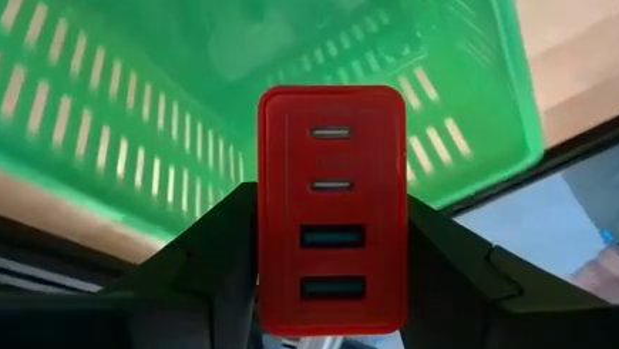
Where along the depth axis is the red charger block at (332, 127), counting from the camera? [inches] The red charger block at (332, 127) sits about 3.3 inches away.
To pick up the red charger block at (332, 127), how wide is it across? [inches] About 1.0 inches across.
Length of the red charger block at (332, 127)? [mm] Around 44 millimeters, longest side.
